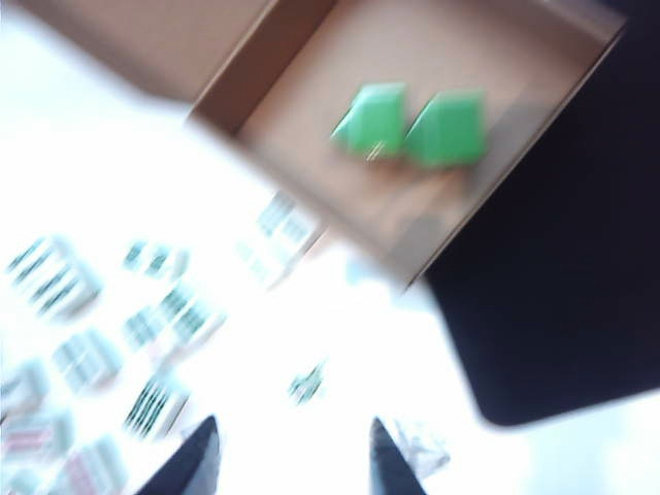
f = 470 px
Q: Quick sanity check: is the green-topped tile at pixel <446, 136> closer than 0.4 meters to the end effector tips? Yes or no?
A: yes
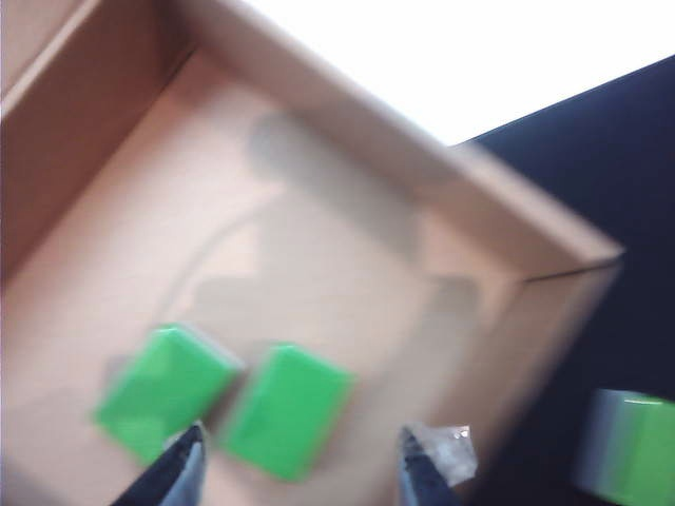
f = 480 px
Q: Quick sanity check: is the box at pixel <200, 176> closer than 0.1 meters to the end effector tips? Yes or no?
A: no
